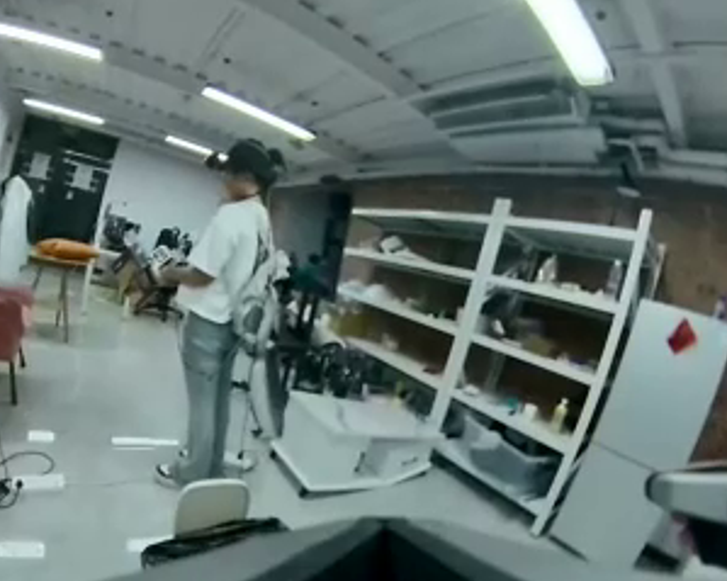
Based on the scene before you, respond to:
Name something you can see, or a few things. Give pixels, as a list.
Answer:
- bag [234, 533]

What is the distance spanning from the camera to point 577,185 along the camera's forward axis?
2.847 metres

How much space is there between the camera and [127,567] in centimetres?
94.6

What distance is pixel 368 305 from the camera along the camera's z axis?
3959 millimetres

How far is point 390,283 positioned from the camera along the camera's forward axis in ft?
13.943

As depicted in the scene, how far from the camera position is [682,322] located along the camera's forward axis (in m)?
1.560

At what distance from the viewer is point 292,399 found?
206.3 cm

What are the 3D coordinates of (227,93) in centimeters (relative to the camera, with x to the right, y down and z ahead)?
(-131.9, -194.7, 333.9)

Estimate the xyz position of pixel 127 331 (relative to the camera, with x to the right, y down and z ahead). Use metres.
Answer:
(-2.598, 0.396, 3.644)

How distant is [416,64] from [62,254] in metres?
3.346

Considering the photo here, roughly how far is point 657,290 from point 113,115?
6.752 m

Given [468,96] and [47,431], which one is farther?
[468,96]

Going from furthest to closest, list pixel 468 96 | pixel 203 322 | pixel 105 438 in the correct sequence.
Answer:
pixel 468 96, pixel 105 438, pixel 203 322

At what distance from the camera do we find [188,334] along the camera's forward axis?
146.8 cm

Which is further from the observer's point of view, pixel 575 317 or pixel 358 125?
pixel 358 125

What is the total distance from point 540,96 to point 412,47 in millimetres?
1015

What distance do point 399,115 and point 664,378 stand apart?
340.2 cm

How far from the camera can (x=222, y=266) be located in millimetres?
1417
